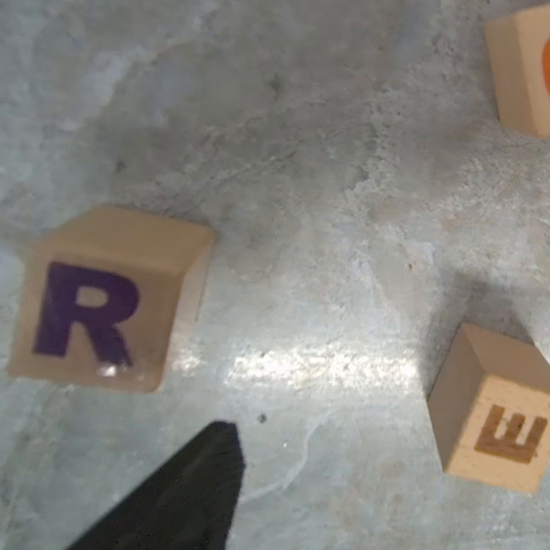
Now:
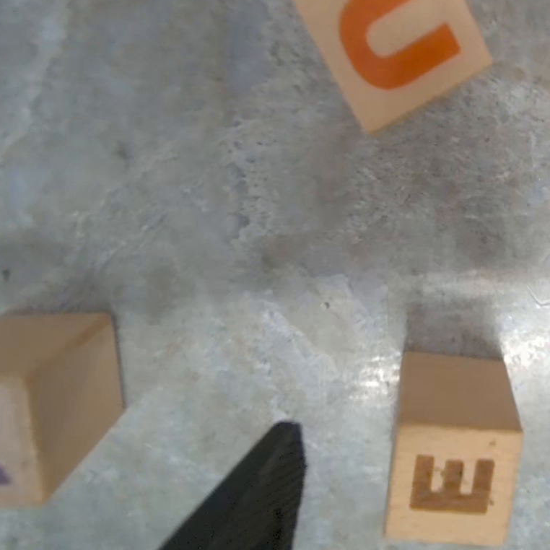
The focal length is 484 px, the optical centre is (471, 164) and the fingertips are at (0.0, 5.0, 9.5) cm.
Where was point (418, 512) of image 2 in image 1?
[479, 453]
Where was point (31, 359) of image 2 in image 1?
[178, 250]
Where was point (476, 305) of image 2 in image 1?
[527, 295]
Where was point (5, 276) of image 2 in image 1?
[118, 167]
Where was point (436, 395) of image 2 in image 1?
[503, 360]
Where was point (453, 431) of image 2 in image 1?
[525, 390]
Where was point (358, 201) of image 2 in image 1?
[462, 185]
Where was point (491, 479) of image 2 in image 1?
[541, 435]
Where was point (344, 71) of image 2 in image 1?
[538, 83]
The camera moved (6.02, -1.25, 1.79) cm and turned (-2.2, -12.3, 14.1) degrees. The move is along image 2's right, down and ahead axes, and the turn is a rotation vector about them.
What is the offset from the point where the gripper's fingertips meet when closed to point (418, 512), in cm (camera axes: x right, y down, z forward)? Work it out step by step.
Same point in image 1: (479, 453)
Lens distortion: small
With the camera's turn undone = (479, 453) rotated by (2.2, 12.3, -14.1) degrees = (653, 416)
Parallax in x = 653 - 418 = 235 px
Pixels from centre = 653 - 471 = 182 px
Depth = (focal length * move right - pixels from centre * move ahead) / parallax = (484 * 6.02 - 182 * 1.79) / 235 = (2913.68 - 325.78) / 235 = 2587.9 / 235 = 11.0 cm
Right of the camera: about -1.2 cm
Down from the camera: about 7.4 cm
Offset = (right, down, depth) - fingertips = (-1.2, 7.4, 11.0) - (0.0, 5.0, 9.5) = (-1.2, 2.4, 1.5) cm
Would the fingertips close on that exact spot? no
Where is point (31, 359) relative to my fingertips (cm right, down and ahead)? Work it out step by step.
Same point in image 1: (178, 250)
Lens distortion: small
With the camera's turn undone = (178, 250) rotated by (2.2, 12.3, -14.1) degrees = (330, 274)
Parallax in x = 330 - 31 = 299 px
Pixels from centre = 330 - 471 = -141 px
Depth = (focal length * move right - pixels from centre * move ahead) / parallax = (484 * 6.02 - (-141) * 1.79) / 299 = (2913.68 - (-252.39)) / 299 = 3166.07 / 299 = 10.6 cm
Right of the camera: about -9.6 cm
Down from the camera: about 4.0 cm
Offset = (right, down, depth) - fingertips = (-9.6, 4.0, 10.6) - (0.0, 5.0, 9.5) = (-9.6, -1.0, 1.1) cm
Would the fingertips close on that exact spot? no
